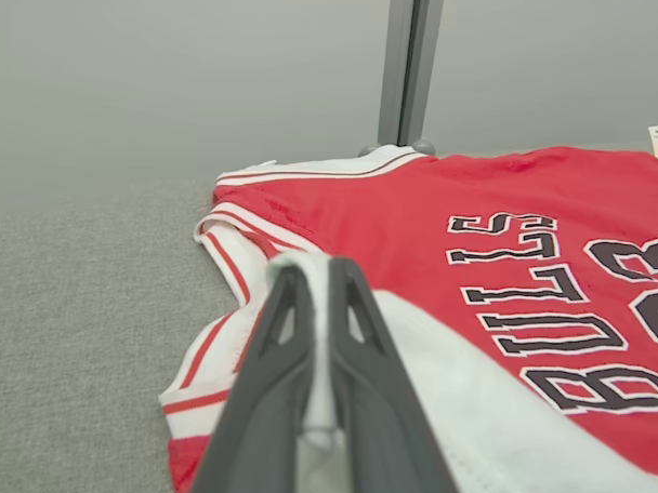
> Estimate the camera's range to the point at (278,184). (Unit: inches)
13.8
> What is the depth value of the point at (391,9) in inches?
24.3
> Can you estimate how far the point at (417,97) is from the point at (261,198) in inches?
16.8
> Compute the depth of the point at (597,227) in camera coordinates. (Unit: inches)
12.5
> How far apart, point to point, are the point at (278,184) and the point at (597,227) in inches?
7.9
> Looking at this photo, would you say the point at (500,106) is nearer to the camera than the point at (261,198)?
no
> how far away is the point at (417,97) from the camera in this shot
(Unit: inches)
27.3
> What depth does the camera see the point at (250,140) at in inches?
26.5
